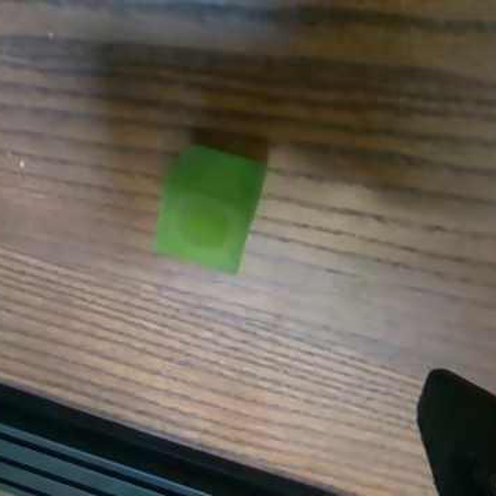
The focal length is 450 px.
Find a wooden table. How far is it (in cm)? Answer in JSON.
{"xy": [477, 164], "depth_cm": 12.6}
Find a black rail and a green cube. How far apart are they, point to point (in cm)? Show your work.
Black rail: at (36, 455), depth ≈ 22.9 cm
Green cube: at (208, 208), depth ≈ 12.2 cm
Difference across the image ≈ 14.3 cm
Depth difference = 22.9 - 12.2 = 10.7 cm
Distance = √(difference across the image² + depth difference²) = √(14.3² + 10.7²) = 17.9 cm
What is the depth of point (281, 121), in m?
0.13
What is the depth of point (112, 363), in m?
0.20
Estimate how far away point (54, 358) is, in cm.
20.6
